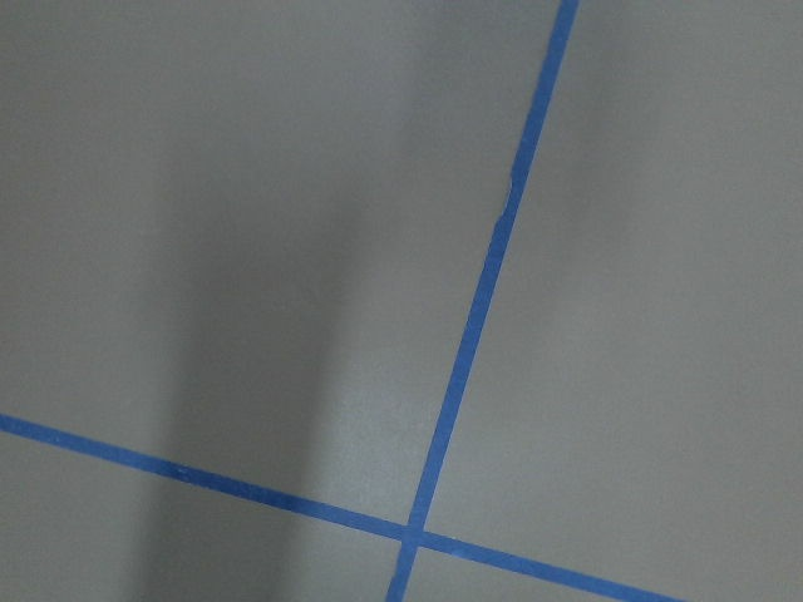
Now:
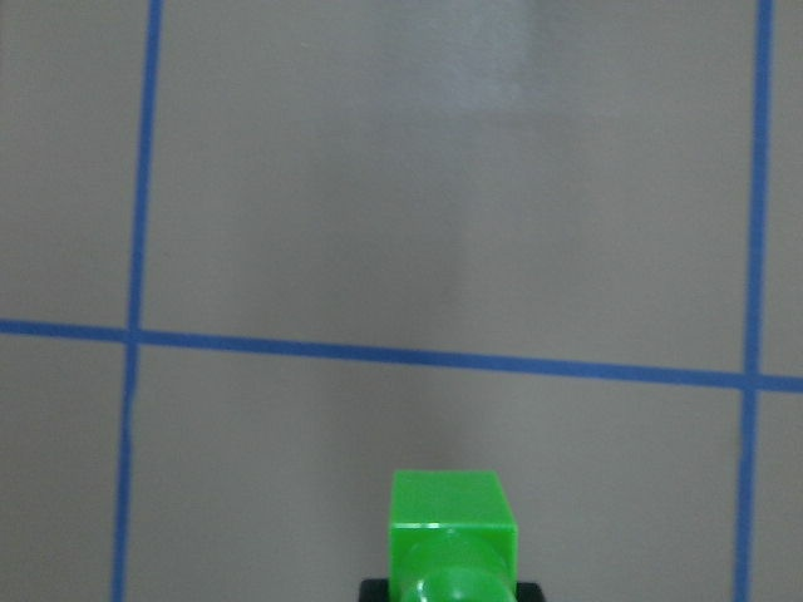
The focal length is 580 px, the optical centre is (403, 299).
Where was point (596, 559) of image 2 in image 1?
[403, 34]
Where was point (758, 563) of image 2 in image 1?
[575, 68]
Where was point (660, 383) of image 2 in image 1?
out of view
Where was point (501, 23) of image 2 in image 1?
out of view
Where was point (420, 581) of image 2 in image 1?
out of view
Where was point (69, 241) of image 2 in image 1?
out of view
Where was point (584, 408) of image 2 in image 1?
out of view
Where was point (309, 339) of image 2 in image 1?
out of view
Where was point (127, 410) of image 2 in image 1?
out of view
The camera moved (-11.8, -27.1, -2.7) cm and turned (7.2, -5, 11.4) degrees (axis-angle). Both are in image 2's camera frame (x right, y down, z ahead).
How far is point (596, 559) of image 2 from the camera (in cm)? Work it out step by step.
In image 1: (403, 34)
Lens distortion: small
Without the rotation = (403, 34) rotated by (-7.2, 5, -11.4) degrees = (409, 117)
Parallax in y = 117 - 559 = -442 px
Pixels from centre = 117 - 299 = -182 px
Depth = (focal length × move down - pixels from centre × move ahead) / parallax = (580 × (-27.1) - (-182) × (-2.7)) / (-442) = (-15718 - 491.4) / (-442) = -16209.4 / (-442) = 36.7 cm
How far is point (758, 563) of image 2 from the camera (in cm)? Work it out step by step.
In image 1: (575, 68)
Lens distortion: small
Without the rotation = (575, 68) rotated by (-7.2, 5, -11.4) degrees = (581, 110)
Parallax in y = 110 - 563 = -453 px
Pixels from centre = 110 - 299 = -189 px
Depth = (focal length × move down - pixels from centre × move ahead) / parallax = (580 × (-27.1) - (-189) × (-2.7)) / (-453) = (-15718 - 510.3) / (-453) = -16228.3 / (-453) = 35.8 cm
